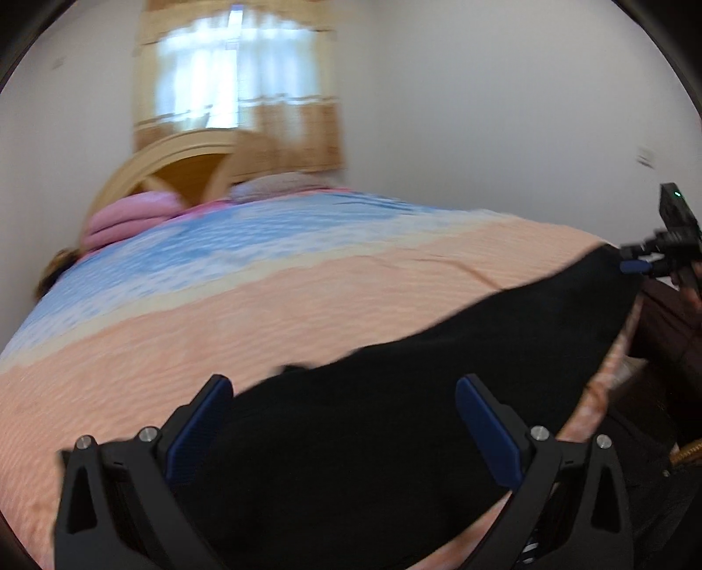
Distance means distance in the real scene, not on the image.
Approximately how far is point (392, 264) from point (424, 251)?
3.86 inches

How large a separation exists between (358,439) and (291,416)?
1.84 inches

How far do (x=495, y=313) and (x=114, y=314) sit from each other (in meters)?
0.58

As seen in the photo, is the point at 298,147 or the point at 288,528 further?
the point at 298,147

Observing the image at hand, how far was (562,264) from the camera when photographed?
330mm

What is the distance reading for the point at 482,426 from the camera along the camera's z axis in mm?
80

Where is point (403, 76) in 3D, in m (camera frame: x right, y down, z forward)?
(0.457, -1.658, 1.452)

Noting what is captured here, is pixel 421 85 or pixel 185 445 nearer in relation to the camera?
pixel 185 445

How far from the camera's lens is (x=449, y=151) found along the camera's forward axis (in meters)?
1.46

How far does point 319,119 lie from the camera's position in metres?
1.65

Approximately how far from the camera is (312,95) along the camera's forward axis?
1536mm

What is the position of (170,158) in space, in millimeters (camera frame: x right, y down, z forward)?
(-1098, -902, 1289)

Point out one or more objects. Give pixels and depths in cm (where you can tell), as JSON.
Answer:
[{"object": "curtained window", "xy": [237, 79]}, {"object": "pants", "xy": [395, 394], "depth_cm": 17.8}, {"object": "bed", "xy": [220, 315], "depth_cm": 33.4}, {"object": "wooden headboard", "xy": [184, 162], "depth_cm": 135.0}]

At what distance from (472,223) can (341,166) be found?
1.58m

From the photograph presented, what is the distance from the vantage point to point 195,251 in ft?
2.00

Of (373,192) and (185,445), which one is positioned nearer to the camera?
(185,445)

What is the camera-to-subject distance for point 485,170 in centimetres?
128.7

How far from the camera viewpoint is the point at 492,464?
0.218ft
